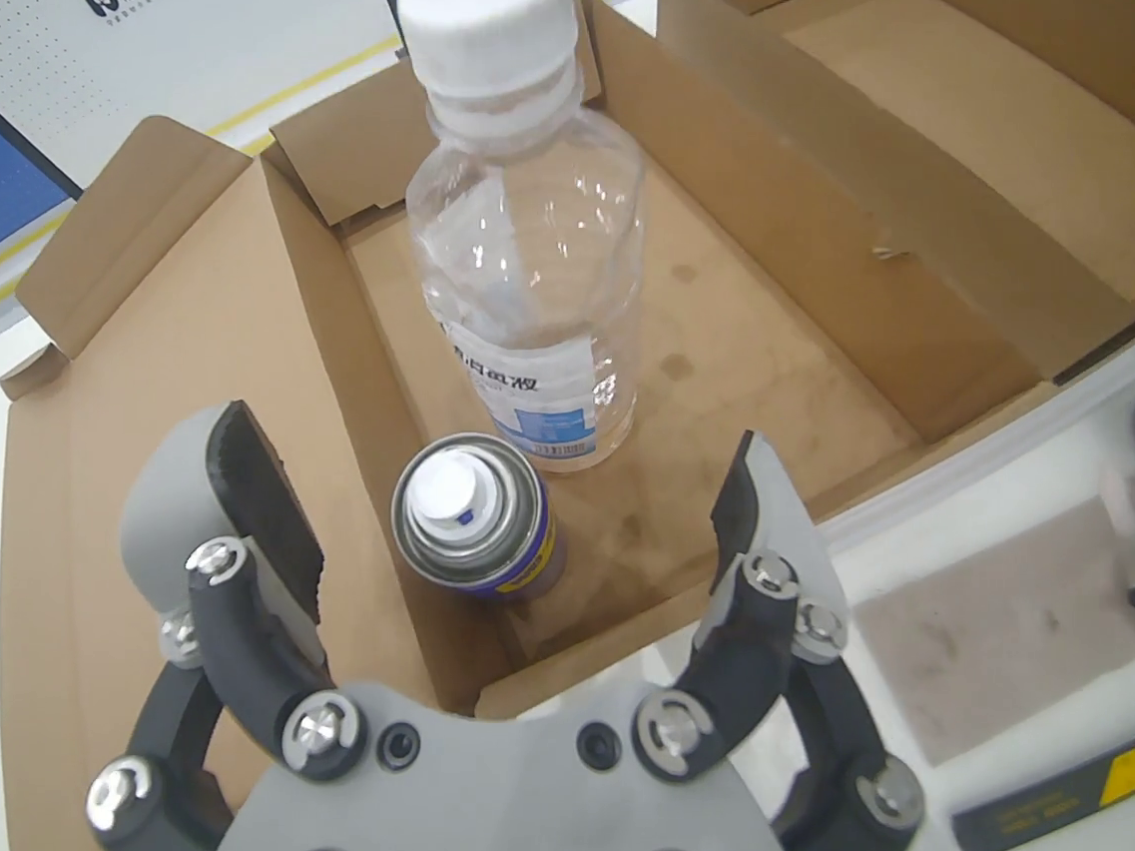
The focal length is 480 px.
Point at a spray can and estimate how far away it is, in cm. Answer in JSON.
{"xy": [478, 524], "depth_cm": 11.8}
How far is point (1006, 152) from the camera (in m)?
0.24
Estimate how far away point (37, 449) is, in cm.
30.2
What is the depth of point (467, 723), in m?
0.06
